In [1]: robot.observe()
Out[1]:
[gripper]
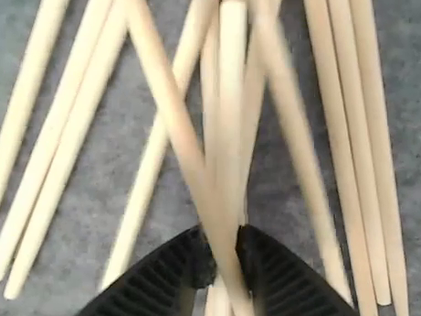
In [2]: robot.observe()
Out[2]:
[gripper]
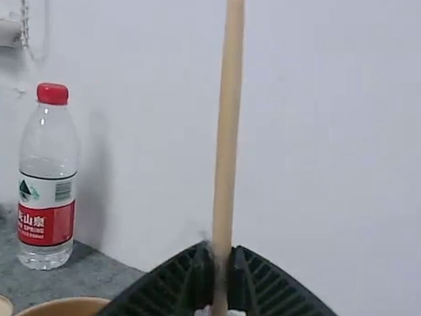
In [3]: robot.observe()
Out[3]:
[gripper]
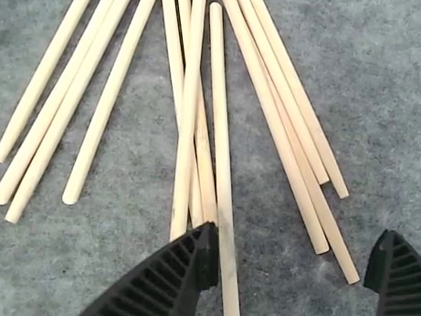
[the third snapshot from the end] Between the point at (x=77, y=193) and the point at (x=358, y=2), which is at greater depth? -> the point at (x=77, y=193)
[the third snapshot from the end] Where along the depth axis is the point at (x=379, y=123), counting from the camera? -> around 12.1 cm
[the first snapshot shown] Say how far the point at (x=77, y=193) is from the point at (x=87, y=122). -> around 2.5 cm
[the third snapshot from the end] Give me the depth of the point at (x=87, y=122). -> around 12.6 cm
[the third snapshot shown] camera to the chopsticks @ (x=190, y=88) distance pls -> around 17.3 cm
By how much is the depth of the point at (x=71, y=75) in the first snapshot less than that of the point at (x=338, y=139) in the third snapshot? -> 4.7 cm
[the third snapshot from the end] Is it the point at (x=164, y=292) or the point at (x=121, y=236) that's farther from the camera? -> the point at (x=121, y=236)
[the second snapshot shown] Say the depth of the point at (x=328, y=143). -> around 41.7 cm
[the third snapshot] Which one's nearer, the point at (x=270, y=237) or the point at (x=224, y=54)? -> the point at (x=270, y=237)
